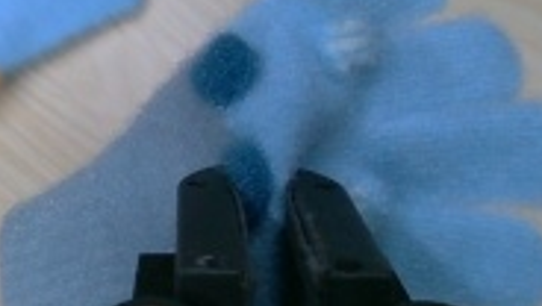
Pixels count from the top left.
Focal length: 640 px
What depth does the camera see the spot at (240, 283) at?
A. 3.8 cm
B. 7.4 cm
B
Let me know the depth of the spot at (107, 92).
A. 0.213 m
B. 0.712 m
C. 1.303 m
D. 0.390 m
A
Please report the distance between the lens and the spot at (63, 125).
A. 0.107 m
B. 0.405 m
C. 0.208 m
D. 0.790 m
C
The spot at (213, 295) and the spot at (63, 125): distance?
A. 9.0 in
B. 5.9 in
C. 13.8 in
B
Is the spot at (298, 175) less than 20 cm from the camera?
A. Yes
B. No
A
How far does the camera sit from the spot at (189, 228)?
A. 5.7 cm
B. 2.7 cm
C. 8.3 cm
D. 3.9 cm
C
